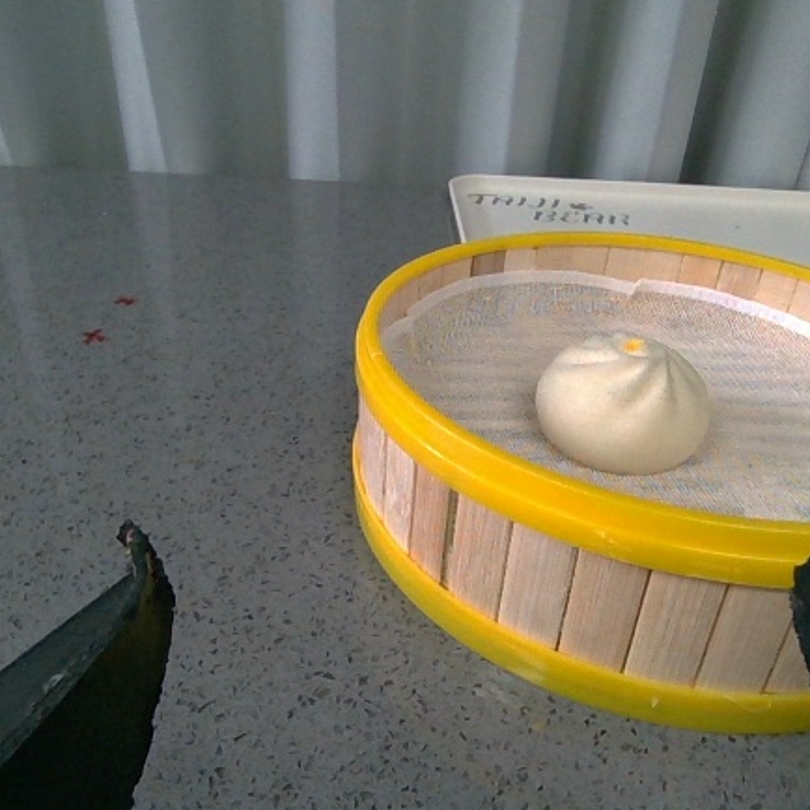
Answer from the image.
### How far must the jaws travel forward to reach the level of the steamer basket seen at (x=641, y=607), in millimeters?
61 mm.

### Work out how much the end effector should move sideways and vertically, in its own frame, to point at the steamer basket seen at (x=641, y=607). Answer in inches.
1.9 in right, 2.4 in down.

